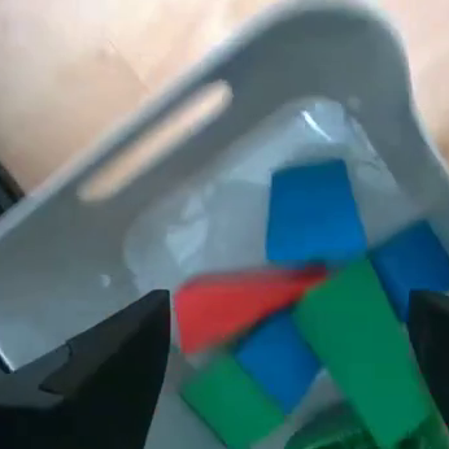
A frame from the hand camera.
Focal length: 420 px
Width across the green block located at (235,408), please. Answer in a sentence.

I'd put it at 3.9 centimeters.

What distance is the green block located at (235,408) from the camera at? Tell me briefly.

17.7 centimeters, roughly.

Length of the straight line joining the red block located at (223,303) and the green block located at (235,408)? Tell me briefly.

Roughly 4.6 centimeters.

